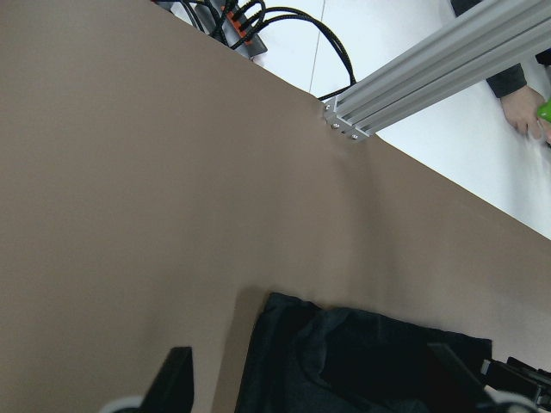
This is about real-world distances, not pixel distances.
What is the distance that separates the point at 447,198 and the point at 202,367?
1.545 feet

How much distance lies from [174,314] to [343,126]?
1.035 feet

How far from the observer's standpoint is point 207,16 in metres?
0.501

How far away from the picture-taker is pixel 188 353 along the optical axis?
0.133 metres

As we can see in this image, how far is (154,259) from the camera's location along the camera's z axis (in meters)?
0.354

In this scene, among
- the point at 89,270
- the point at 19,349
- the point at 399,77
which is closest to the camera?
the point at 19,349

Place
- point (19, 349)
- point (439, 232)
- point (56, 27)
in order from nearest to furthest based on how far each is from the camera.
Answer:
point (19, 349)
point (56, 27)
point (439, 232)

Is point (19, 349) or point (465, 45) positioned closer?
point (19, 349)

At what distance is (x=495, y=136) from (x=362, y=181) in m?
0.611

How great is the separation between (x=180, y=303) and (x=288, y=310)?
113 mm

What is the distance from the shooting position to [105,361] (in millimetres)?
309

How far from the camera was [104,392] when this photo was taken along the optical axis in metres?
0.303

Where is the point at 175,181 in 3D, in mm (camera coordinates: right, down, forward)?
(-97, -27, 387)

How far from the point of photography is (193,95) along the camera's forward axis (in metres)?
0.424

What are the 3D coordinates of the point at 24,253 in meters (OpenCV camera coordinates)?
(-0.188, 0.034, 0.299)

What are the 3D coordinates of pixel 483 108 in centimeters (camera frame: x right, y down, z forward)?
(50.3, -24.2, 97.0)

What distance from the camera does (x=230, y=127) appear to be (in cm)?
44.0

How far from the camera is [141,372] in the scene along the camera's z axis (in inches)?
12.65

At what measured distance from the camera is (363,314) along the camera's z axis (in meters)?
0.465

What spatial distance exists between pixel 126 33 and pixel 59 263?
0.235 m

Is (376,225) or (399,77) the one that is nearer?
(399,77)

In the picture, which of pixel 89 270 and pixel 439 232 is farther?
pixel 439 232

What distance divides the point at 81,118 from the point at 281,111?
226 mm
